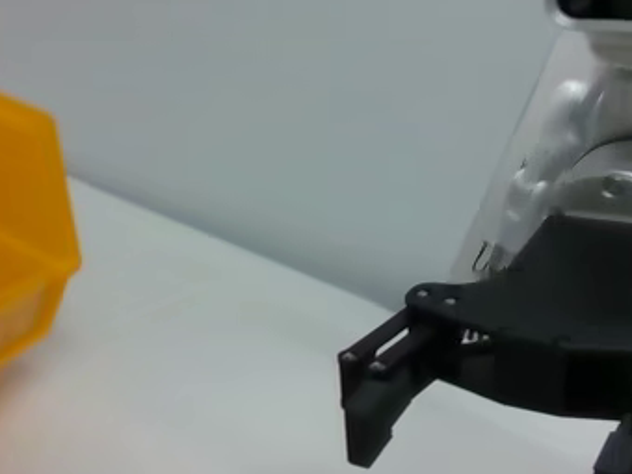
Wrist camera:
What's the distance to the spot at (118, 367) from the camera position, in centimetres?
57.5 cm

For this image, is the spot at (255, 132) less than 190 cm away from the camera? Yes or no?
yes

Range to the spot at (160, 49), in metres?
0.831 m

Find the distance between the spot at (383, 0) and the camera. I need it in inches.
31.7 in

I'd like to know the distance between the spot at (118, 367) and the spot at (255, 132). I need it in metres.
0.309 m

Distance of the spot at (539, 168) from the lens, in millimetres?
2444 mm

